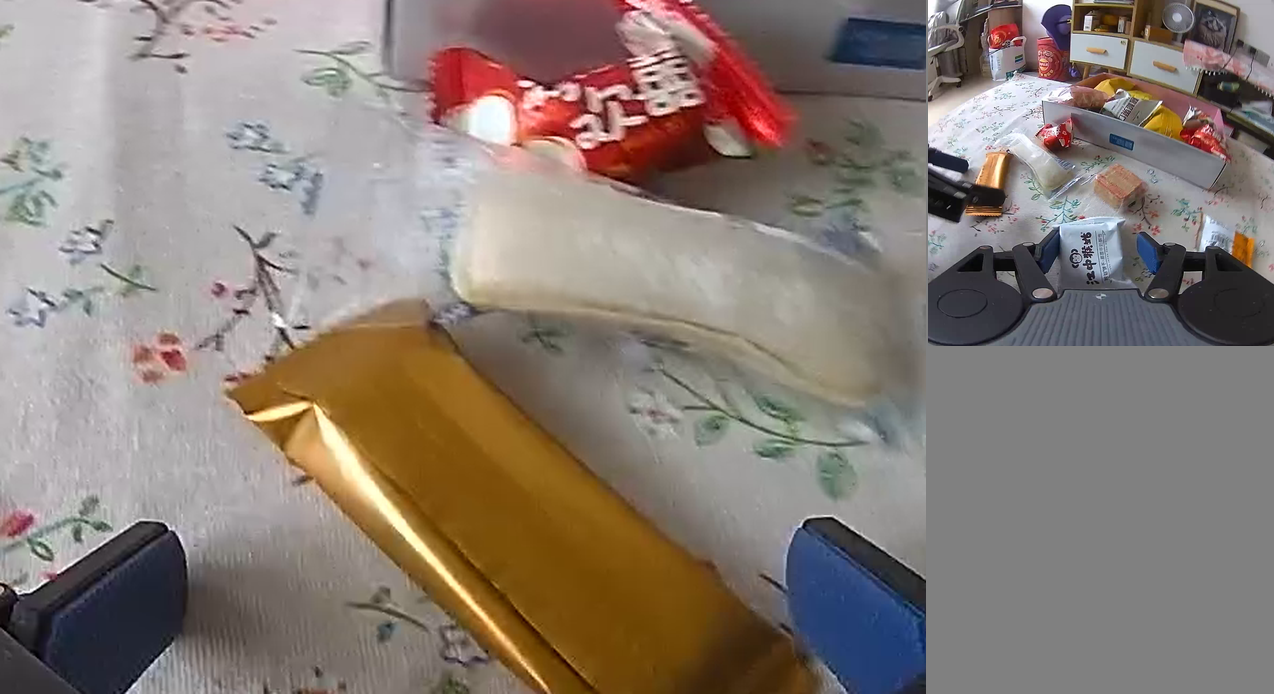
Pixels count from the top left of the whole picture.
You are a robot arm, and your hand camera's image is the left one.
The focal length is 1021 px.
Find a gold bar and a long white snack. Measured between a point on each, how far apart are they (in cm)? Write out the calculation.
Gold bar: at (503, 521), depth ~ 15.4 cm
Long white snack: at (667, 290), depth ~ 17.6 cm
Difference across the image ~ 4.6 cm
Depth difference = 17.6 - 15.4 = 2.2 cm
Distance = sqrt(difference across the image**2 + depth difference**2) = sqrt(4.6**2 + 2.2**2) = 5.1 cm
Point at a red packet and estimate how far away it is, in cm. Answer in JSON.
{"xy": [612, 99], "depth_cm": 19.8}
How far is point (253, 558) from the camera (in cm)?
15.6
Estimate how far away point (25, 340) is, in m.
0.18
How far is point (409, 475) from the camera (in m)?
0.16
